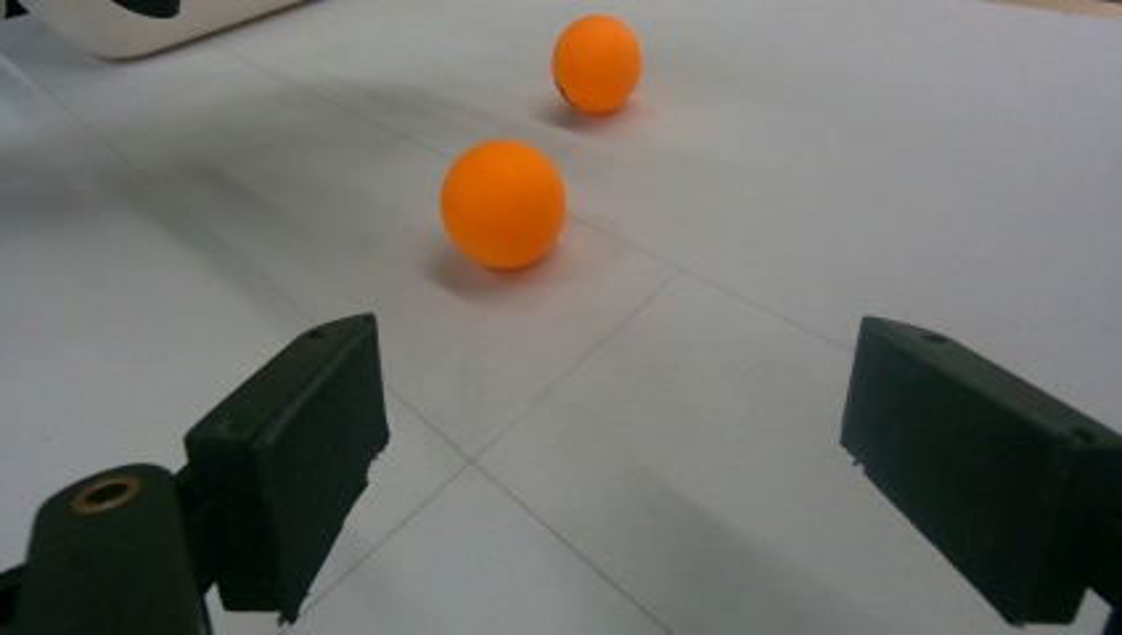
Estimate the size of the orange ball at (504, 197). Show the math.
Real size ≈ 3.9 cm
Endpoints: (504, 141), (504, 268)
Size in pixels = 268 − 141 = 127 px
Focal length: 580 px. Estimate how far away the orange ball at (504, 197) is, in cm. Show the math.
Distance from the camera = focal length × real size / size in pixels = 580 × 3.9 / 127 = 17.8 cm
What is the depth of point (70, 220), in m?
0.235
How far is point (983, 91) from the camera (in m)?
0.260
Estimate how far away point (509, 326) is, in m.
0.177
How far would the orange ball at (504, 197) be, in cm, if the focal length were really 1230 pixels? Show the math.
Distance from the camera = focal length × real size / size in pixels = 1230 × 3.9 / 127 = 37.8 cm
